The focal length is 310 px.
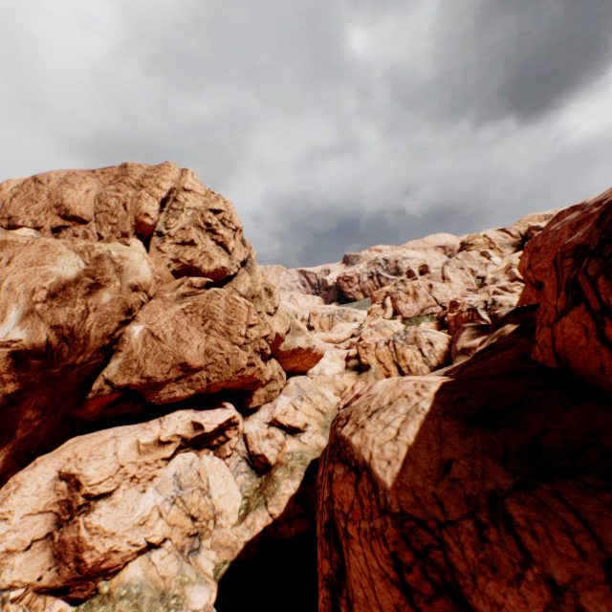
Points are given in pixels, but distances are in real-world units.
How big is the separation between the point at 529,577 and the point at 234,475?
26.9m

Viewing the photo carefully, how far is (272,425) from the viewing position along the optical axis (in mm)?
30297

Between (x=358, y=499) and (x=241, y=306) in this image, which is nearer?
(x=358, y=499)

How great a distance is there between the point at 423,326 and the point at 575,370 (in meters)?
38.1

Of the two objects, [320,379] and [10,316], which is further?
[320,379]

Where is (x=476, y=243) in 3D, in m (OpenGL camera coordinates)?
(35.00, 12.84, -62.75)

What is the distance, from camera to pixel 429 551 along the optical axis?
809 centimetres

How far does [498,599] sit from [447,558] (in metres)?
1.42

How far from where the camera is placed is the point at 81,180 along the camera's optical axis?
1083 inches

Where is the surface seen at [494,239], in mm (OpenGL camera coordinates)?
(39539, 13914, -64062)

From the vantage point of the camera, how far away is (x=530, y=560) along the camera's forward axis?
6.28m

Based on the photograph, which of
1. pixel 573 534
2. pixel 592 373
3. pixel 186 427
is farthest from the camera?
pixel 186 427

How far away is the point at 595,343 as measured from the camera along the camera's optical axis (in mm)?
9352

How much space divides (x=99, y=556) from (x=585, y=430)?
78.9 ft

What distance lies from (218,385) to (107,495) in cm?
981

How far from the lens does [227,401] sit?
32.9 m

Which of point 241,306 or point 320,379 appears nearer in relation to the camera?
point 241,306

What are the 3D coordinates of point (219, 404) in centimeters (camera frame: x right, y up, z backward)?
(-819, -928, -2897)

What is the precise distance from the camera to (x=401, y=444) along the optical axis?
1021 cm

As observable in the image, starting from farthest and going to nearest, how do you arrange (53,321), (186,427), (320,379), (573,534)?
1. (320,379)
2. (186,427)
3. (53,321)
4. (573,534)

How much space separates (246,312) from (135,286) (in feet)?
29.6

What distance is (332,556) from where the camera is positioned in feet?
39.3

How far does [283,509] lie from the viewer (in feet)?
79.9
